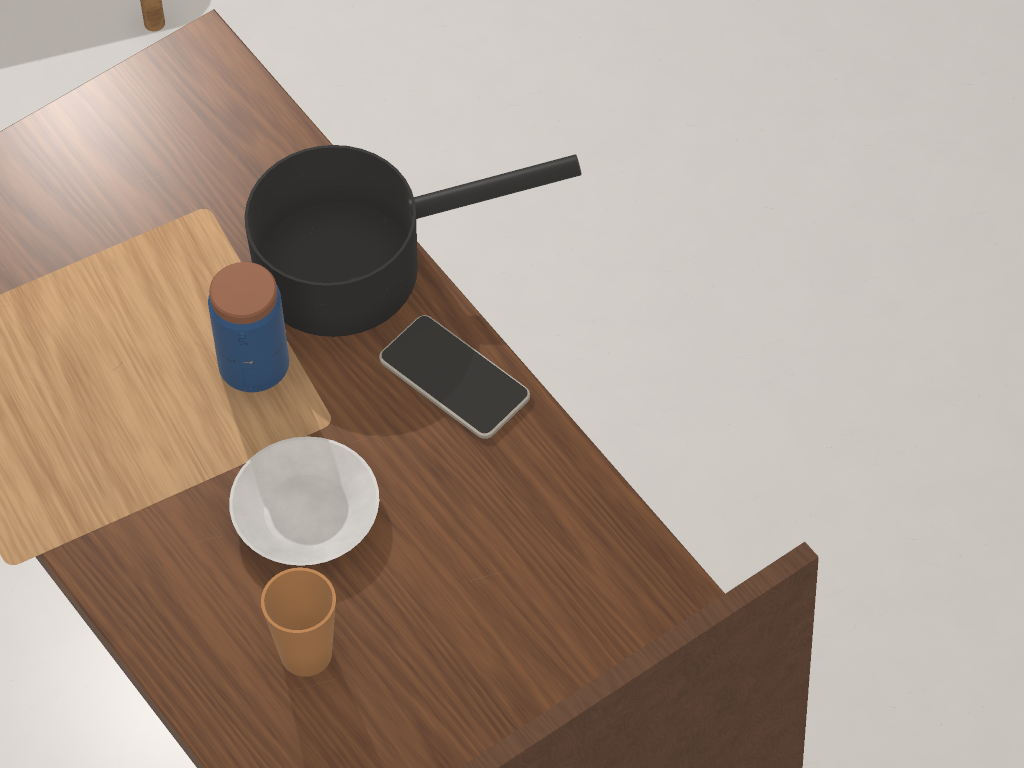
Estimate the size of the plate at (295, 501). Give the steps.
True size ≈ 14.4 cm
Opposite edges: (229, 501), (378, 501)
Size in the image = 378 - 229 = 149 px
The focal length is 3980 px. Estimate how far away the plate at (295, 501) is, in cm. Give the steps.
Distance from the camera = focal length · true size / size in the image = 3980 · 14.4 / 149 = 384.6 cm
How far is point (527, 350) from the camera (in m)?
4.98
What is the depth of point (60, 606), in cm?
479.8
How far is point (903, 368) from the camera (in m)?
4.95
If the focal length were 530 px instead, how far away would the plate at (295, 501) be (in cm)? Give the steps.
Distance from the camera = focal length · true size / size in the image = 530 · 14.4 / 149 = 51.2 cm
